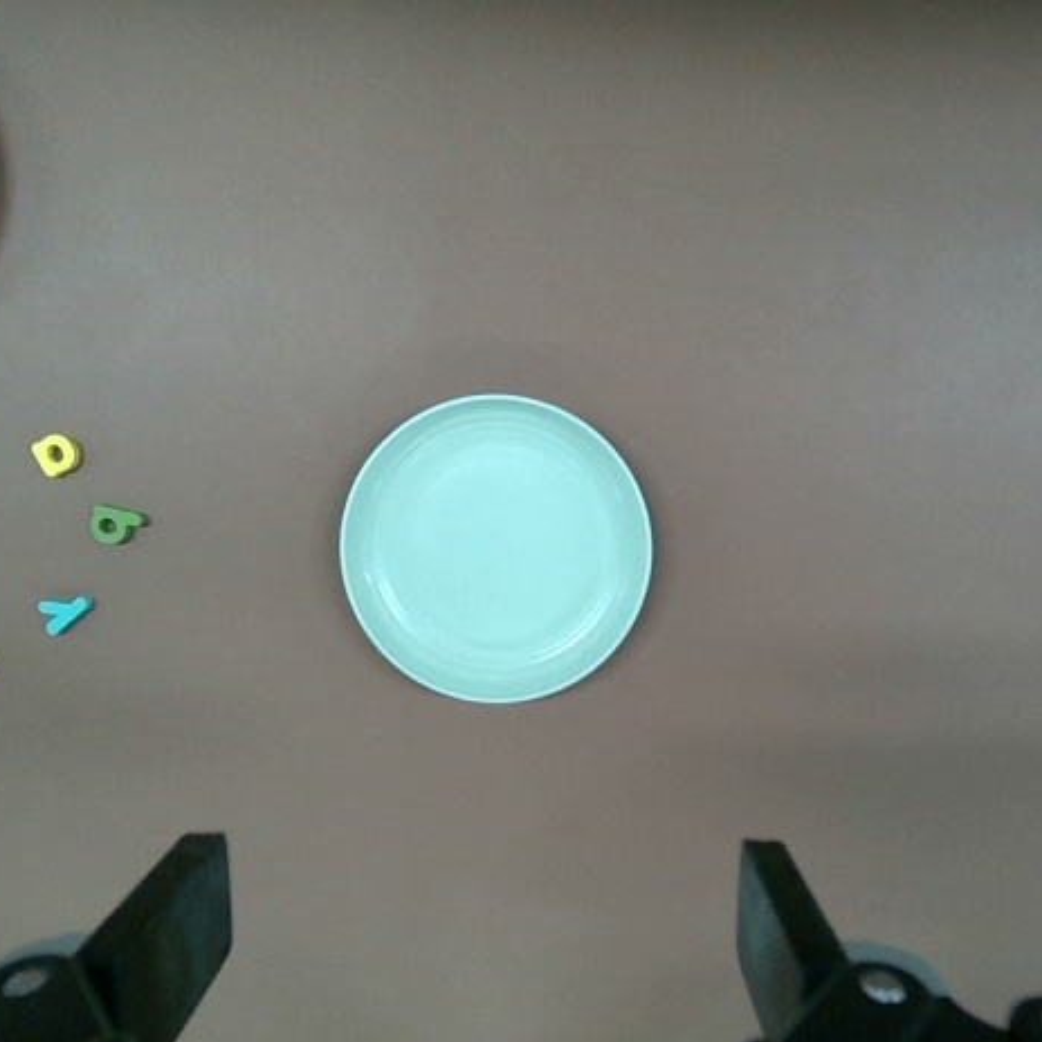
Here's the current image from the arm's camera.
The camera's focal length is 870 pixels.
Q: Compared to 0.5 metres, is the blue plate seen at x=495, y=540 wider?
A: nope
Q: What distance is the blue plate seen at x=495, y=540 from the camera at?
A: approx. 0.574 metres
